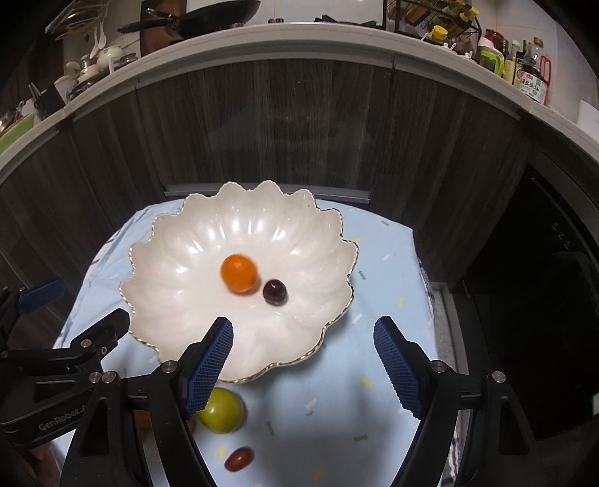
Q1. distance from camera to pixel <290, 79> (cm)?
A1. 35.7 cm

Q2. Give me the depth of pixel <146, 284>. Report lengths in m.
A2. 0.247 m

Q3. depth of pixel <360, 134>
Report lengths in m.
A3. 0.435 m

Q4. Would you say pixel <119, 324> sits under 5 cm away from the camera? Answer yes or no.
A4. no

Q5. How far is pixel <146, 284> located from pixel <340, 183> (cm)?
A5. 46.2 cm

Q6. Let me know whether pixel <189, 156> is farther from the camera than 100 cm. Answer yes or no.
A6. no

